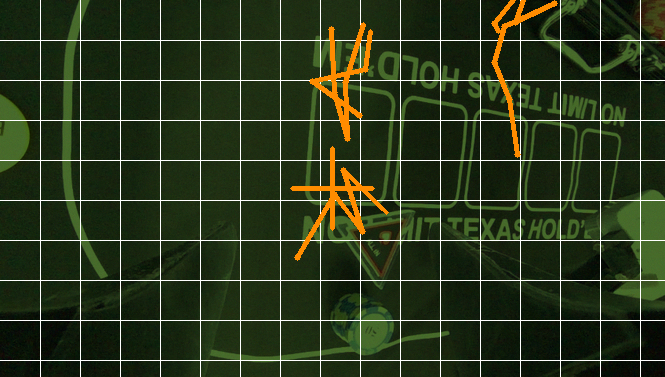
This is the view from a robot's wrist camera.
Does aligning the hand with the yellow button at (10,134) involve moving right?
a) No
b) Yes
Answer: a
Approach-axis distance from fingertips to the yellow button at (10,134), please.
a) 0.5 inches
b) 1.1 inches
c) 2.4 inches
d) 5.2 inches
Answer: c
